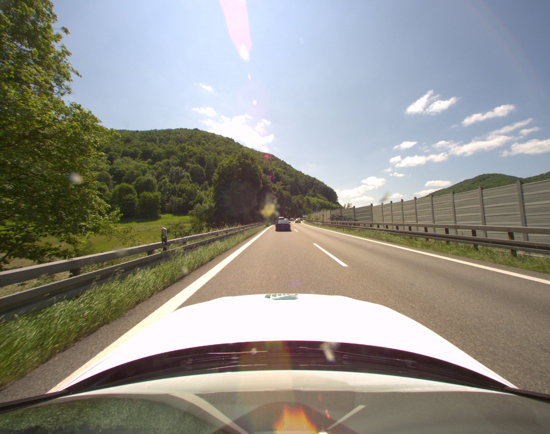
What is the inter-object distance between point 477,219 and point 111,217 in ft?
65.5

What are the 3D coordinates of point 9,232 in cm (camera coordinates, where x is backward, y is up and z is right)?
(-615, -49, -805)

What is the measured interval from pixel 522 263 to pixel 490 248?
2008mm

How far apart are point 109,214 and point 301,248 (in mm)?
8676

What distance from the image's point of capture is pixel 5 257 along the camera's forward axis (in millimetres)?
5566

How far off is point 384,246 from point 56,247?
13.6m

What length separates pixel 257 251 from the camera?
960 cm

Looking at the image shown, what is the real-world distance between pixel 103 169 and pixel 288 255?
720cm

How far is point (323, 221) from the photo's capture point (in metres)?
39.9

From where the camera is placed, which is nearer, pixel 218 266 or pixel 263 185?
pixel 218 266

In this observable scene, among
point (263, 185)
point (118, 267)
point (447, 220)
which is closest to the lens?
point (118, 267)

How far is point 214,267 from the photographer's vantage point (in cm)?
646

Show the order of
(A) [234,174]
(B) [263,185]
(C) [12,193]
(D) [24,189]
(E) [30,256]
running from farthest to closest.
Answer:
(B) [263,185]
(A) [234,174]
(E) [30,256]
(C) [12,193]
(D) [24,189]

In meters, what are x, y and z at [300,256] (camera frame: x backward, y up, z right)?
(-7.92, -1.56, 0.84)

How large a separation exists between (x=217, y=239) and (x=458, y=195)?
52.7ft

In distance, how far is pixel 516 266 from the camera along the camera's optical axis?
5977 millimetres

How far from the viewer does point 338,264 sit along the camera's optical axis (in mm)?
6621

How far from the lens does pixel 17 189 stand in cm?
507

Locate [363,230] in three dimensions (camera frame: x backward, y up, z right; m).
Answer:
(-17.56, -1.28, 7.22)

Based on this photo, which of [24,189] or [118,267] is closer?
[118,267]

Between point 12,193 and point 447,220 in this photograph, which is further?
point 447,220

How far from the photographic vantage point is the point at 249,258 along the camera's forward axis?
7.90 metres

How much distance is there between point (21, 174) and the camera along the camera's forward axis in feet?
15.6
